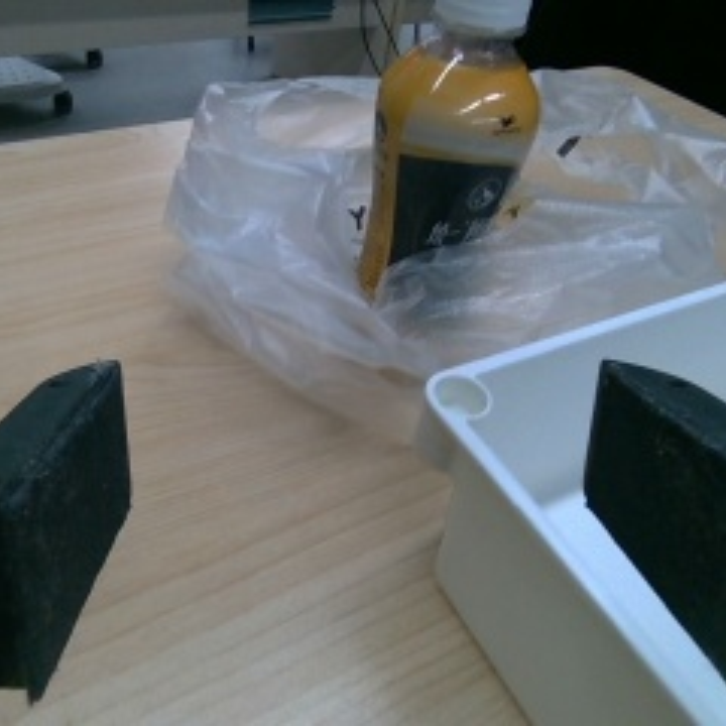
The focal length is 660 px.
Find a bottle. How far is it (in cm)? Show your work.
Location: (446, 134)
Opposite edges: (375, 141), (525, 158)
Size in pixels = sqrt((525 - 375)^2 + (158 - 141)^2) = 151 px
Real size ≈ 5.3 cm
Depth = focal length * real size / size in pixels = 660 * 5.3 / 151 = 23.2 cm
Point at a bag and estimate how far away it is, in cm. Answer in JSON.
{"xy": [285, 240], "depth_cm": 24.4}
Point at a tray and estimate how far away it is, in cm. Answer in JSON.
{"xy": [709, 349], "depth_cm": 25.4}
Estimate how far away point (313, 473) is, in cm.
26.4
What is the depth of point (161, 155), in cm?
44.3
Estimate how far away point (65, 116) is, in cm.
179.7
